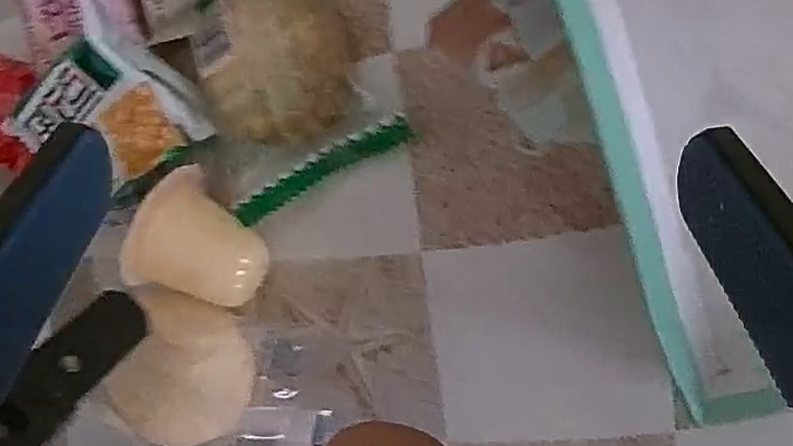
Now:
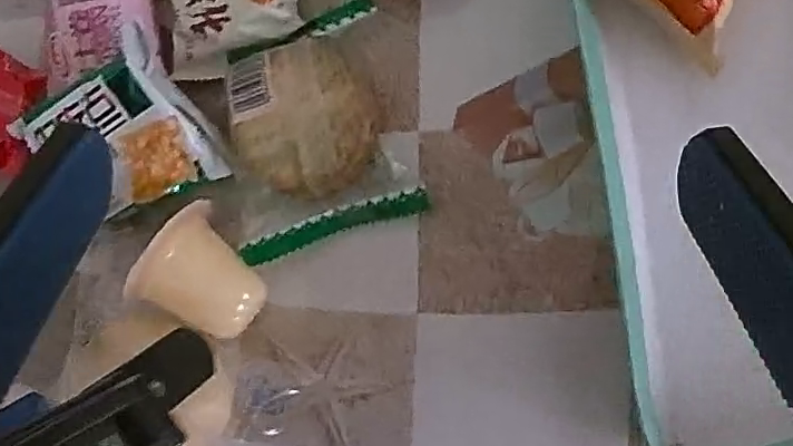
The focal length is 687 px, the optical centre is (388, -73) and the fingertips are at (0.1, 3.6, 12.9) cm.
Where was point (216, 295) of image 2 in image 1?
[213, 262]
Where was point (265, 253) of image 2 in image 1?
[259, 210]
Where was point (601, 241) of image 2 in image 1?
[605, 146]
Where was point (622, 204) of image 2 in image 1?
[607, 105]
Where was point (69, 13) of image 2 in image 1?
[39, 0]
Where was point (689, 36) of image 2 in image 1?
out of view
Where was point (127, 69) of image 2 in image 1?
[88, 43]
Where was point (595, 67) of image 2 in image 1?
out of view
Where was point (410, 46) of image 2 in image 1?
out of view
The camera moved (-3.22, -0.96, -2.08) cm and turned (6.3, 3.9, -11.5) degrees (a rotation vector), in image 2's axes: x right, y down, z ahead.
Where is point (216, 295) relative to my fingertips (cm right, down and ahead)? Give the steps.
Same point in image 1: (213, 262)
Lens distortion: large, but it mostly cancels out here
Without the rotation = (213, 262) rotated by (-6.3, -3.9, 11.5) degrees = (73, 319)
Disparity in x = 73 - 216 = -143 px
Pixels from centre = 73 - 388 = -315 px
Depth = (focal length * move right - pixels from centre * move ahead) / disparity = (687 * (-3.22) - (-315) * (-2.08)) / (-143) = (-2212.14 - 655.2) / (-143) = -2867.34 / (-143) = 20.1 cm
Right of the camera ~ -5.7 cm
Down from the camera ~ 12.3 cm
Offset = (right, down, depth) - fingertips = (-5.7, 12.3, 20.1) - (0.1, 3.6, 12.9) = (-5.8, 8.7, 7.2) cm
Between the fingers? no
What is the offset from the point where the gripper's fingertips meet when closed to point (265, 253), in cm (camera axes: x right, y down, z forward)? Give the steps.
Same point in image 1: (259, 210)
Lens distortion: large, but it mostly cancels out here
Without the rotation = (259, 210) rotated by (-6.3, -3.9, 11.5) degrees = (136, 269)
Disparity in x = 136 - 265 = -129 px
Pixels from centre = 136 - 388 = -252 px
Depth = (focal length * move right - pixels from centre * move ahead) / disparity = (687 * (-3.22) - (-252) * (-2.08)) / (-129) = (-2212.14 - 524.16) / (-129) = -2736.3 / (-129) = 21.2 cm
Right of the camera ~ -4.2 cm
Down from the camera ~ 11.1 cm
Offset = (right, down, depth) - fingertips = (-4.2, 11.1, 21.2) - (0.1, 3.6, 12.9) = (-4.3, 7.5, 8.3) cm
Between the fingers? no
